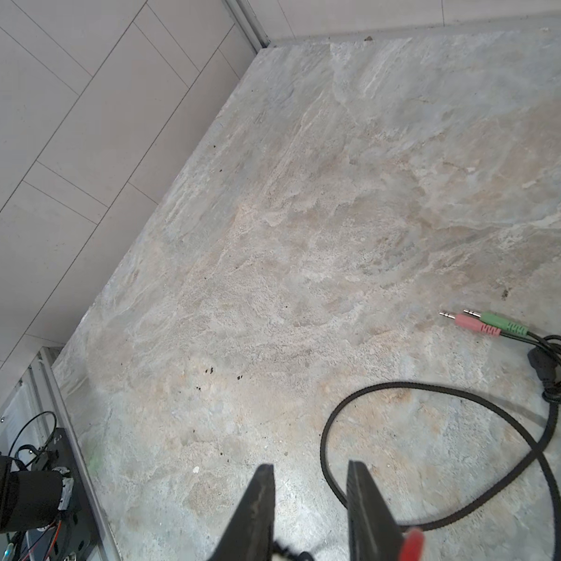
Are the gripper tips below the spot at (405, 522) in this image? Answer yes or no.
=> No.
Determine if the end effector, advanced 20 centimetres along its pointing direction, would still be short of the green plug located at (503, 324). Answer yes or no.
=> No
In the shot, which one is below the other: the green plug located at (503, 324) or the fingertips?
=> The fingertips appear below the green plug located at (503, 324) in the shot.
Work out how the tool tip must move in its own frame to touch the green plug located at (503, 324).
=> You'd move 155 millimetres to the right, 39 millimetres down and 150 millimetres forward.
